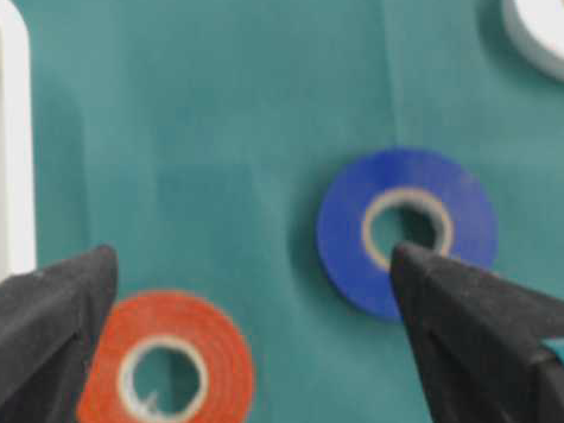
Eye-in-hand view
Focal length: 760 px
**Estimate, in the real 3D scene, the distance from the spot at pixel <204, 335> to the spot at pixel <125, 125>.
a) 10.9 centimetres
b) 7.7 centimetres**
a

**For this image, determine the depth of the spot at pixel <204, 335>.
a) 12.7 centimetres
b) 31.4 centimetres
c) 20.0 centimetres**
b

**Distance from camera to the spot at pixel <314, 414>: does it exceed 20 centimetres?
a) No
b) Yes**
b

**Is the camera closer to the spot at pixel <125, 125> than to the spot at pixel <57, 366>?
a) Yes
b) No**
b

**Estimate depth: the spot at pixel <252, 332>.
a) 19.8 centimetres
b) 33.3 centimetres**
b

